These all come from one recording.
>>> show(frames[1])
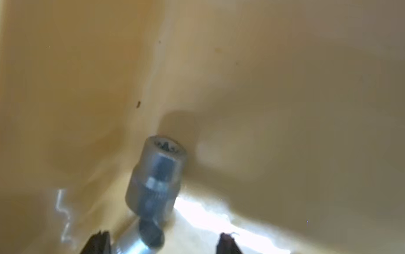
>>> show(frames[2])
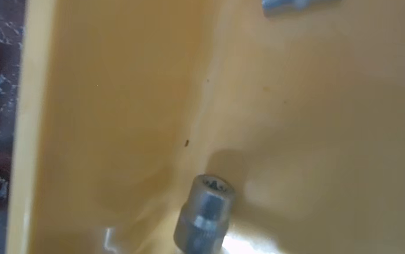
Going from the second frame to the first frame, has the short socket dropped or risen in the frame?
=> Risen.
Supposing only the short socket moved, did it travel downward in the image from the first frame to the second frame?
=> Yes.
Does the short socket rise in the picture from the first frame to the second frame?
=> No.
